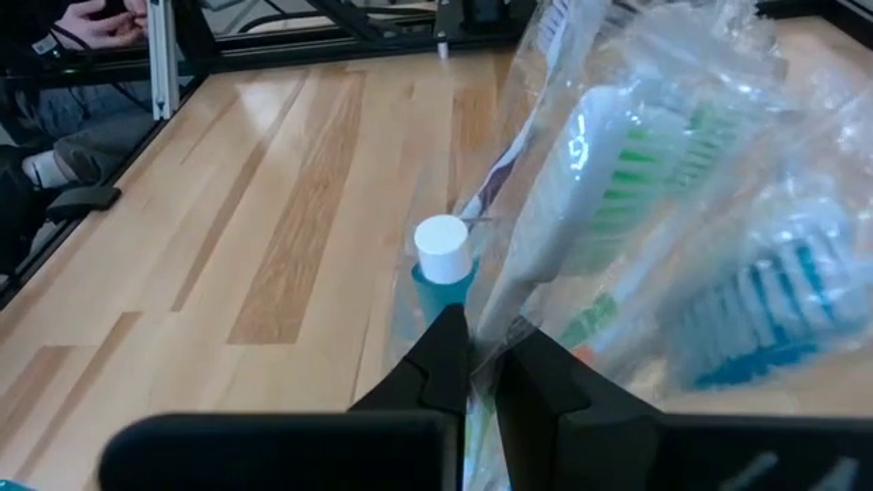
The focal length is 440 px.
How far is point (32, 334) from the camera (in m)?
0.292
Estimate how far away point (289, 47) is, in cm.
54.2
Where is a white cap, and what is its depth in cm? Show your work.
Position in the image: (441, 232)
Opposite edges: (437, 215), (448, 282)
Size in the image = √((448 - 437)² + (282 - 215)²) = 68 px
Real size ≈ 2.9 cm
Distance = focal length · real size / size in the image = 440 · 2.9 / 68 = 18.8 cm
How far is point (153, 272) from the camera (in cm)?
32.1
